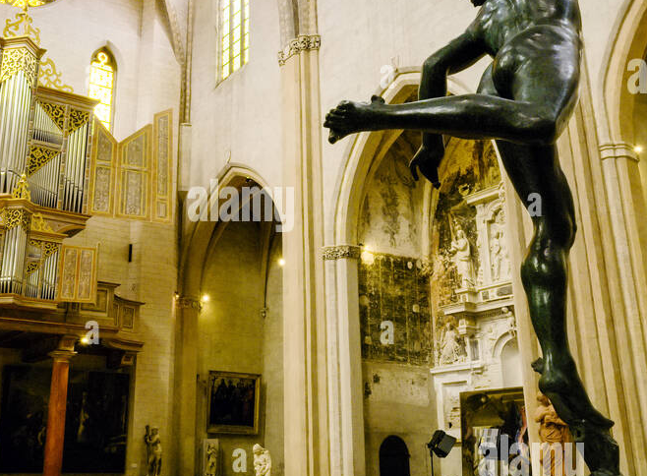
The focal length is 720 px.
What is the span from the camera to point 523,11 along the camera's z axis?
2988mm

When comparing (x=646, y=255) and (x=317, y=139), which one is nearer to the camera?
(x=646, y=255)

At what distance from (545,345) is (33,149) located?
12.9 metres

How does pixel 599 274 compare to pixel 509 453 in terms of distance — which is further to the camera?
pixel 509 453

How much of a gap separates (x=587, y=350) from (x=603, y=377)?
12.9 inches

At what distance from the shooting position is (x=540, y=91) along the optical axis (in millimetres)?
2653

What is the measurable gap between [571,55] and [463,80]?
8802 millimetres

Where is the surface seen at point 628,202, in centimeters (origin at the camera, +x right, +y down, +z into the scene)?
(353, -41, 893)

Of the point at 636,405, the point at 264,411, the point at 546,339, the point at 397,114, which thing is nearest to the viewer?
the point at 397,114

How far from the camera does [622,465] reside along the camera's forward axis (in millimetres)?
8137

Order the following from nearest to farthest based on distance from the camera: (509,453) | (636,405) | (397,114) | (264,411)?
(397,114), (636,405), (509,453), (264,411)

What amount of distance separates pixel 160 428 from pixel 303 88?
8.25 meters

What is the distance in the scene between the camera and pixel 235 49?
1744 cm

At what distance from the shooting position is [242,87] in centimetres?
1662

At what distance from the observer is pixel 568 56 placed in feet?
9.19

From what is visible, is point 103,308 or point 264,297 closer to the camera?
point 103,308

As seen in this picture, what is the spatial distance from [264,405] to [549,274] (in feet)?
53.1

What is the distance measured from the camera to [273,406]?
18269 millimetres

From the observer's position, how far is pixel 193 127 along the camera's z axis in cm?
1844

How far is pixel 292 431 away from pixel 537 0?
34.7 ft

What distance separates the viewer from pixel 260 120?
51.7ft

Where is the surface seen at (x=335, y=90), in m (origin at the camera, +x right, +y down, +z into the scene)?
(0.19, -2.75, 13.69)

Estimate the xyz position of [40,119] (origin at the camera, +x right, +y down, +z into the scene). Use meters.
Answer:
(-5.72, -2.40, 14.08)
